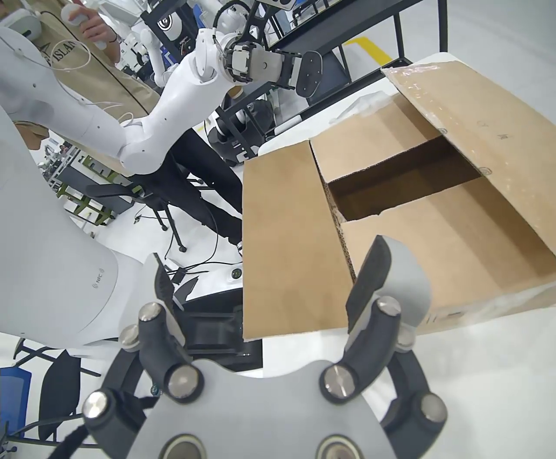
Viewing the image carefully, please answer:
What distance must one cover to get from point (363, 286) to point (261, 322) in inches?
6.04

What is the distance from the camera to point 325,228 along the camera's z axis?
0.840 ft

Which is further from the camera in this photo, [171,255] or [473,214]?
[171,255]

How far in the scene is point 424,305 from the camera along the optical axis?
0.248 ft

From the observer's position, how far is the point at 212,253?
151.3 centimetres

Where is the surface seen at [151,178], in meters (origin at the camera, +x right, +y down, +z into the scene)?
(-0.469, -0.216, 0.808)

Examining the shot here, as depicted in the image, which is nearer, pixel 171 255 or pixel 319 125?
pixel 319 125

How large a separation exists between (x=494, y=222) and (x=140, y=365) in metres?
0.283

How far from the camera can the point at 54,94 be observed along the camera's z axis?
36.6 cm

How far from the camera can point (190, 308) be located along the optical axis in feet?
3.042

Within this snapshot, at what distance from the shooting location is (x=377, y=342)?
67 millimetres

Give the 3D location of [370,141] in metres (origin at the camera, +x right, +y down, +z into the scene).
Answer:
(0.138, -0.129, 0.283)

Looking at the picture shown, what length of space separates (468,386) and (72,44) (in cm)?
118.9

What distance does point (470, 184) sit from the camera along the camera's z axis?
0.209 meters

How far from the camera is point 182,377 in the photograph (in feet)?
0.189

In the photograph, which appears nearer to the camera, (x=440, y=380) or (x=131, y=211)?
(x=440, y=380)

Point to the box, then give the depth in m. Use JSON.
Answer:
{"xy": [435, 225], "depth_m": 0.206}

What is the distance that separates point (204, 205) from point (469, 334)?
997 millimetres
